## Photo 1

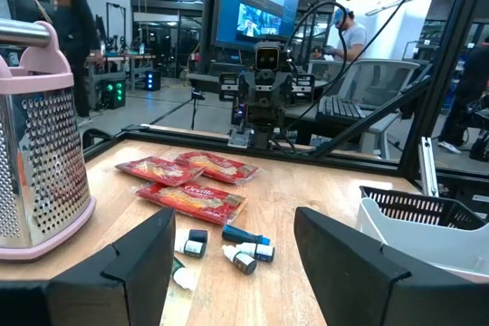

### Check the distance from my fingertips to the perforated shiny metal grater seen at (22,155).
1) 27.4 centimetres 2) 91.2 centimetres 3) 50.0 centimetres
1

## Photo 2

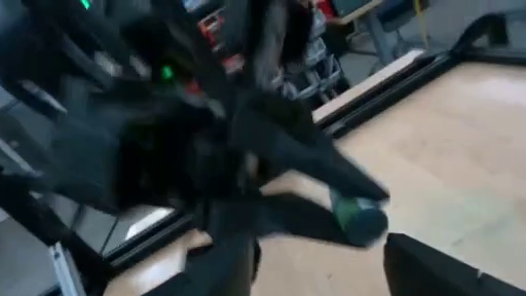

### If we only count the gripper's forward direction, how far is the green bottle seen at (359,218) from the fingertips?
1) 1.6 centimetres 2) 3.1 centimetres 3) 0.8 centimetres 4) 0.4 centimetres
2

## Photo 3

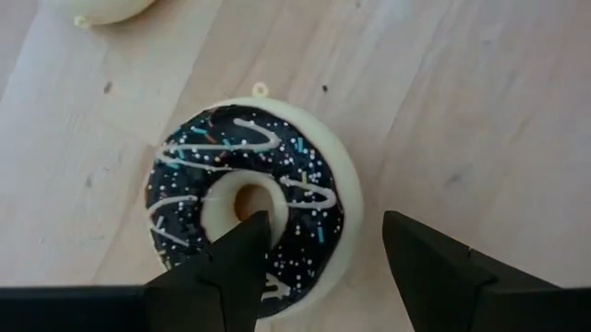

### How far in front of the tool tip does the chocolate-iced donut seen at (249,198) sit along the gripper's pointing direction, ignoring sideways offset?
0.8 centimetres

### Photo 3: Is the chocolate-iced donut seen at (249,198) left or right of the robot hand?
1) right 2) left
2

